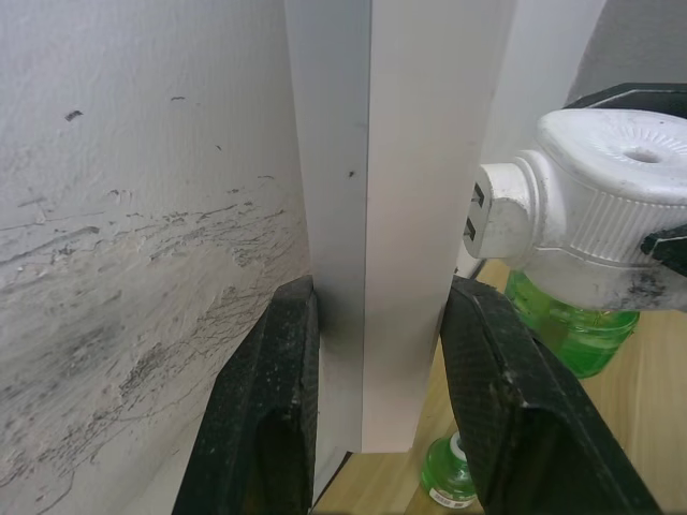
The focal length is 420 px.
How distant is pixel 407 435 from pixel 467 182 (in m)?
0.079

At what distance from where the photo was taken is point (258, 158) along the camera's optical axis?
14.5cm

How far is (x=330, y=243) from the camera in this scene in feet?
0.251

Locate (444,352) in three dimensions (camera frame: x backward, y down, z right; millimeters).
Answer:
(-90, 21, 22)

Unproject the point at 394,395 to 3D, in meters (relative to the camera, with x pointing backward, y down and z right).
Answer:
(-0.104, 0.035, 0.013)

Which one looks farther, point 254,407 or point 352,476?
point 352,476

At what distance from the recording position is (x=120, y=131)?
0.101 m

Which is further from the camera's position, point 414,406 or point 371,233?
point 414,406

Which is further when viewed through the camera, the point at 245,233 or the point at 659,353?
the point at 659,353

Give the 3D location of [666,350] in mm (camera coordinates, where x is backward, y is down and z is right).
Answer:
(-427, 102, 334)

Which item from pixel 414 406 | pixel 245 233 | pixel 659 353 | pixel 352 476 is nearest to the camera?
pixel 414 406

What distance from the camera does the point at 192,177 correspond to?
0.126m

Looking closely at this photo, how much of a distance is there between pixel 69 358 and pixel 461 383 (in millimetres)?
104

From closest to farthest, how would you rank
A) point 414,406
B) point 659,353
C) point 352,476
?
point 414,406
point 352,476
point 659,353

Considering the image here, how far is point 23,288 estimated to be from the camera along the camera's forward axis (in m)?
0.097

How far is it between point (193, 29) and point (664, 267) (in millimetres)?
130

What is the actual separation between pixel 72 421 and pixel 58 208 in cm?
7.1

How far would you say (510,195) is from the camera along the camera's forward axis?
0.353ft

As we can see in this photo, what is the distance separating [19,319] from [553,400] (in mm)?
113

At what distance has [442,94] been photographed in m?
0.061

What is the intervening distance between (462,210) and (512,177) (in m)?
0.046

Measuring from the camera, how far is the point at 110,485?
0.503 feet

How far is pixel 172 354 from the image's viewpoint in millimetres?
153
